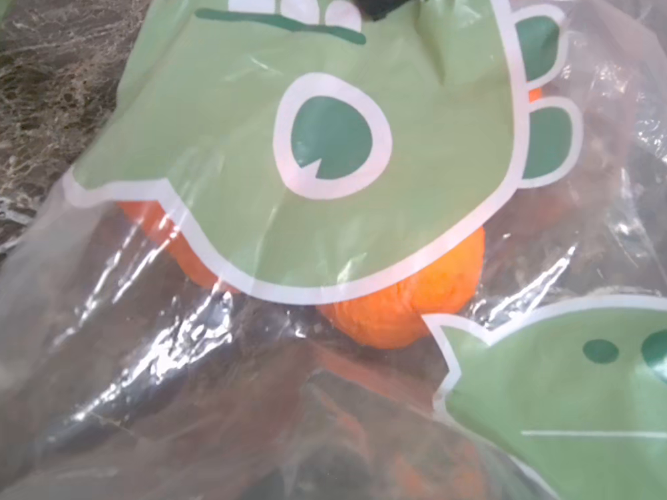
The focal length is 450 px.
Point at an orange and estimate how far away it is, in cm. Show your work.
Pixel: (379, 319)
Endpoints: (346, 334), (481, 268)
Apparent size = sqrt((481 - 346)**2 + (334 - 268)**2) = 150 px
True size ~ 4.9 cm
Distance = focal length * true size / apparent size = 450 * 4.9 / 150 = 14.7 cm
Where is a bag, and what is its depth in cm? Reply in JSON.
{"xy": [458, 253], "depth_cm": 14.8}
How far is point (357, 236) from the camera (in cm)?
14.7
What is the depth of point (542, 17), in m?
0.171
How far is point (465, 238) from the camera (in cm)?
14.9
